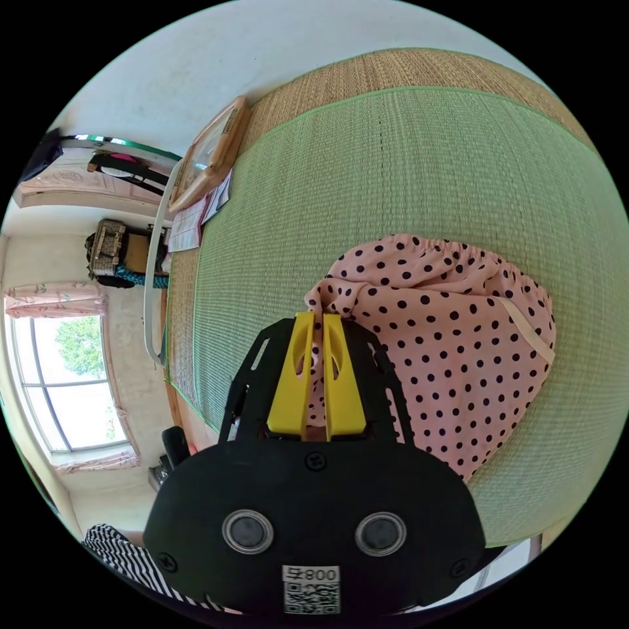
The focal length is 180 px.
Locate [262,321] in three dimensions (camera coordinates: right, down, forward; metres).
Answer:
(-0.087, 0.002, 0.285)

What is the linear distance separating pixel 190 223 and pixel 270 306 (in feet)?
1.58

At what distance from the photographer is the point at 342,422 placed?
62 mm

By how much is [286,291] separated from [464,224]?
236 mm

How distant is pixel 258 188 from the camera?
0.29m

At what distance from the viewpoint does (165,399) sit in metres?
2.21

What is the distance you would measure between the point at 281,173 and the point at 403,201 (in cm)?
22.7

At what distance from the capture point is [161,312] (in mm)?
2027

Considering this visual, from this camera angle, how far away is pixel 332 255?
0.711 feet

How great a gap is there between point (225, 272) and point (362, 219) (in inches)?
11.53

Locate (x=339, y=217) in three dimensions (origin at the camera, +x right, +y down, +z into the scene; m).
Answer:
(0.028, -0.130, 0.210)

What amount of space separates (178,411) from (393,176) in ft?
11.97

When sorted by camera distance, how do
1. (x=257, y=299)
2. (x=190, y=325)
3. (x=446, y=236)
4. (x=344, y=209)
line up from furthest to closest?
(x=190, y=325) → (x=257, y=299) → (x=344, y=209) → (x=446, y=236)

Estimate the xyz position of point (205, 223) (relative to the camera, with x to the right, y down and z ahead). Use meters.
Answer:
(-0.315, -0.275, 0.421)

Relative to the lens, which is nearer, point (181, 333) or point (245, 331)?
point (245, 331)

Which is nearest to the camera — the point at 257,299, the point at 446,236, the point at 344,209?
the point at 446,236

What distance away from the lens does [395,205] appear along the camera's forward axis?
6.74 inches

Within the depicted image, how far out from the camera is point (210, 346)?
386mm

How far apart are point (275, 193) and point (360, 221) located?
176 millimetres

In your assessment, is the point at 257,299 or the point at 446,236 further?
the point at 257,299

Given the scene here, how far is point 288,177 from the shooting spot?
0.25 meters

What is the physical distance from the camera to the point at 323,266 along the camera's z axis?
22.4 cm

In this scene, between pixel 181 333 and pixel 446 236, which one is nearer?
pixel 446 236
